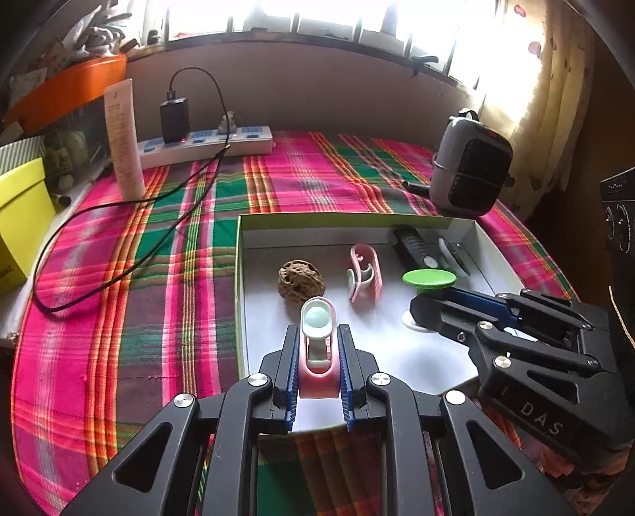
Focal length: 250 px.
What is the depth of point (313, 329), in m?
0.11
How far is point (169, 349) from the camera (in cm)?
13.2
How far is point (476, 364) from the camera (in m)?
0.09
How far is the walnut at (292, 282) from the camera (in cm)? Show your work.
Real size ≈ 2.9 cm
Opposite edges: (278, 289), (319, 272)
Size in pixels = √((319 − 278)² + (289 − 272)²) = 44 px
Depth = focal length × real size ÷ size in pixels = 250 × 2.9 ÷ 44 = 16.5 cm
